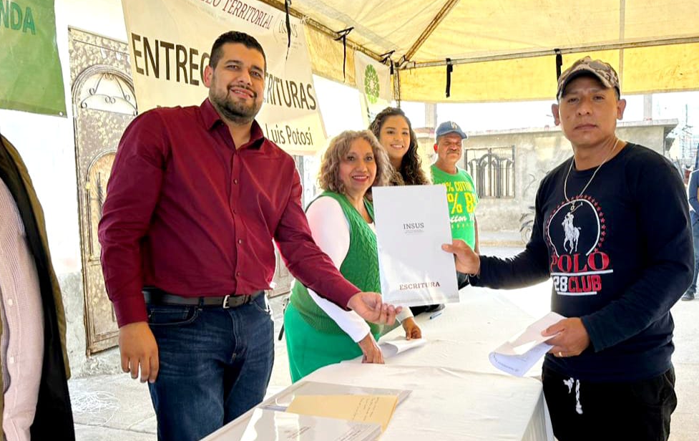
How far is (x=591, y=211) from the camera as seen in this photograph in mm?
1363

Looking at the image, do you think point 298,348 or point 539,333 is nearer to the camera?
point 539,333

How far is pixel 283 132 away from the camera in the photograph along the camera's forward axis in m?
2.85

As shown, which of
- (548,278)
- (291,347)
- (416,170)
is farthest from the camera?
(416,170)

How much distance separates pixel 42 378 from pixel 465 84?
13.2ft

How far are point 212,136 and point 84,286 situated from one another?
3372 mm

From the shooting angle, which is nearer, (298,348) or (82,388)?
(298,348)

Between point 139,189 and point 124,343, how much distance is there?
42 cm

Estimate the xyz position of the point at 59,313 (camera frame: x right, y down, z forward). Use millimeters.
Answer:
(-628, 201, 1167)

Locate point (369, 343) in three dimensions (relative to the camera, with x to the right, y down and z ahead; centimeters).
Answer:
(7, 41, 175)

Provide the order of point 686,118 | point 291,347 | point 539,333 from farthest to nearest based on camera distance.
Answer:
point 686,118
point 291,347
point 539,333

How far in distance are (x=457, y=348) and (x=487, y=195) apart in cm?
1167

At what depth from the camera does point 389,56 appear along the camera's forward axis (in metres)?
4.24

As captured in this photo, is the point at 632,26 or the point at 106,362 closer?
the point at 632,26

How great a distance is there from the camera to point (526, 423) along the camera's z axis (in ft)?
4.02

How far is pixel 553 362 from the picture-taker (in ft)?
4.80

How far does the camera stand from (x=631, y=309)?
48.7 inches

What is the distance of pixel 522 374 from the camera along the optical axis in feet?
4.00

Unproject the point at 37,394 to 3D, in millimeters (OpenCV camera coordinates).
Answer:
(-652, 363, 1131)

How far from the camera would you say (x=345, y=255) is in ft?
6.50

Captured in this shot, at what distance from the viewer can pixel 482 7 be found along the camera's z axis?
3.68 meters

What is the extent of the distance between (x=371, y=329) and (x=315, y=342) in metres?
0.23

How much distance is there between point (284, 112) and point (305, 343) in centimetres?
139
